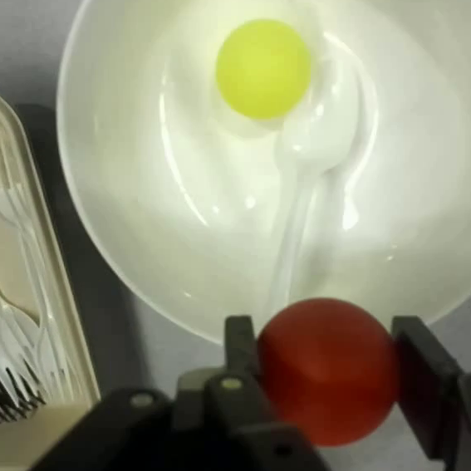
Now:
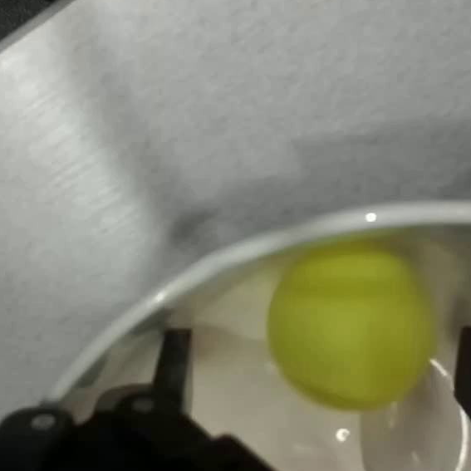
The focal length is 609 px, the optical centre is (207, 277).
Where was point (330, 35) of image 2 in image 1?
out of view
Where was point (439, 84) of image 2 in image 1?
out of view
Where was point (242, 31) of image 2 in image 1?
out of view
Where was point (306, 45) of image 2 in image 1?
out of view
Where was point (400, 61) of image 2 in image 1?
out of view
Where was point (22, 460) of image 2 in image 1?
on the gripper
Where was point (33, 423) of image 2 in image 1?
on the gripper
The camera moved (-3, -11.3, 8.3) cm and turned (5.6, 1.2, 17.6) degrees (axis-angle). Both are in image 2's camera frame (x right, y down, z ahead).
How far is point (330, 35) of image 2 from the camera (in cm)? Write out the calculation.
Same point in image 1: out of view, so can't triangulate
Estimated depth ≈ 16.7 cm
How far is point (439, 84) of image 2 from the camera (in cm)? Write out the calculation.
Same point in image 1: out of view, so can't triangulate
Estimated depth ≈ 17.0 cm
